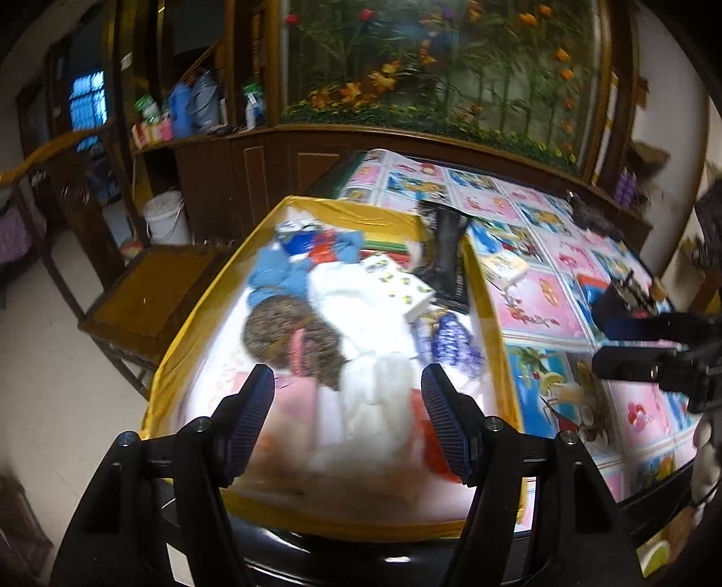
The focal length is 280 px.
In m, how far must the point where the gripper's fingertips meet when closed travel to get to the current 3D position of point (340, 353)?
0.060

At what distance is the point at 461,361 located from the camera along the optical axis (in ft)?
0.611

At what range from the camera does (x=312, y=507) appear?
125 mm

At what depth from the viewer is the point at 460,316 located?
257 millimetres

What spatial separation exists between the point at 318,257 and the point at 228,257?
621 mm

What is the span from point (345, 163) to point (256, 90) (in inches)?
44.42

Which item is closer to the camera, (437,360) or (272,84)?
(437,360)

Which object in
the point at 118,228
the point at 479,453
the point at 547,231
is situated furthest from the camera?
the point at 118,228

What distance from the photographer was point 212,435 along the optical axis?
0.067 m

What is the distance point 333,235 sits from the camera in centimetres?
26.2

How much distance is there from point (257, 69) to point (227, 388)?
1.691 metres

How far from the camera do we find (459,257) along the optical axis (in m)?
0.274

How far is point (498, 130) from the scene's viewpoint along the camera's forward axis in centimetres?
110.9

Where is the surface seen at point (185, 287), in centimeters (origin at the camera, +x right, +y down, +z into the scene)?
(-43.7, -2.5, 66.1)

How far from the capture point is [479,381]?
0.186 meters

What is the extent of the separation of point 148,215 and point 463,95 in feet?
6.493

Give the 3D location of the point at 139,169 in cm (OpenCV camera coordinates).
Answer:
(-143.8, -88.5, 137.5)

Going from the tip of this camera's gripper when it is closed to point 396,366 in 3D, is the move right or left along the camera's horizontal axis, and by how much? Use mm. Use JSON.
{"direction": "right", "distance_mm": 31}

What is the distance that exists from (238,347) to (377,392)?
0.382 ft

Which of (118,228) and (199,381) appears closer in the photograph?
(199,381)

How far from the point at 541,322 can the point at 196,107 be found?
1.731 metres

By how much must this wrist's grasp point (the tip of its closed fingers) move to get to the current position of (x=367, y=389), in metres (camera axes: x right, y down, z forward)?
(0.012, 0.021, 0.030)

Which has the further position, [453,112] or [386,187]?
[453,112]

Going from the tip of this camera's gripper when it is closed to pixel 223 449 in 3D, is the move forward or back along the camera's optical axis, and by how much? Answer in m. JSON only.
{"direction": "back", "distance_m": 0.067}

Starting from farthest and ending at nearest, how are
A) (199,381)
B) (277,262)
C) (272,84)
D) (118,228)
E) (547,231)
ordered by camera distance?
1. (118,228)
2. (272,84)
3. (547,231)
4. (277,262)
5. (199,381)

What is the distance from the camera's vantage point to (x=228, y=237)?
1573 millimetres

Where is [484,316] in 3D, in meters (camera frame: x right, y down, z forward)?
(0.123, 0.017, 0.230)
